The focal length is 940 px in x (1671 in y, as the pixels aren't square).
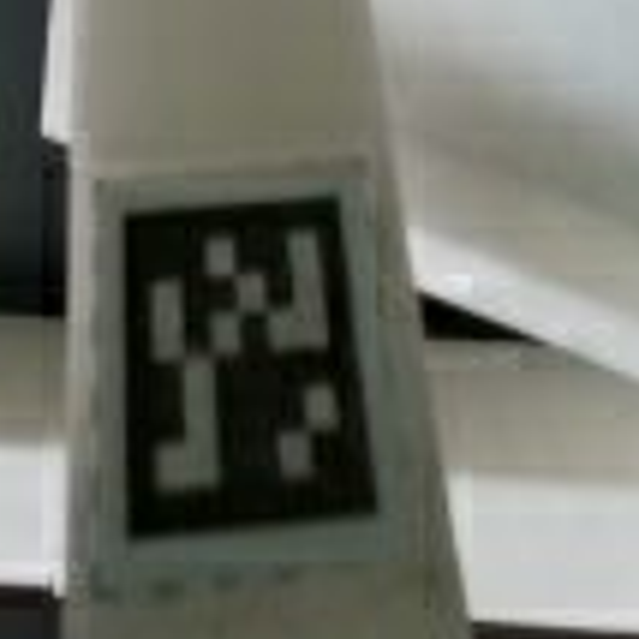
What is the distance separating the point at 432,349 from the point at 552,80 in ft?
0.135

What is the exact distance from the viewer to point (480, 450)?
0.198 m

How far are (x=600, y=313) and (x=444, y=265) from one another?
0.031 meters

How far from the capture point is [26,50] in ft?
0.634

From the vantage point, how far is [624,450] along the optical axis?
7.94 inches

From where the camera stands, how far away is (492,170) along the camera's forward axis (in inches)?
7.95

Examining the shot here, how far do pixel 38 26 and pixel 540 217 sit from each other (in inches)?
4.14

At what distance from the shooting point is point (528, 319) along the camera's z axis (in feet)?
0.620

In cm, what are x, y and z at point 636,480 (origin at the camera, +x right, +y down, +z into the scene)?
(6.2, 1.8, 19.7)

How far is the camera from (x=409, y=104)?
0.651 ft

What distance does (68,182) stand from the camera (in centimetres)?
20.2

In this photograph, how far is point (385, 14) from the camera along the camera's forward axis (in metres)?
0.193

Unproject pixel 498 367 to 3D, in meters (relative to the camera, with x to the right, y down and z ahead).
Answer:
(0.039, 0.006, 0.214)

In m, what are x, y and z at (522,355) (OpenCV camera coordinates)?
(0.045, 0.005, 0.218)

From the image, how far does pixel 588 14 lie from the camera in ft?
0.641

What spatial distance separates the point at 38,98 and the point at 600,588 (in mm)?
130
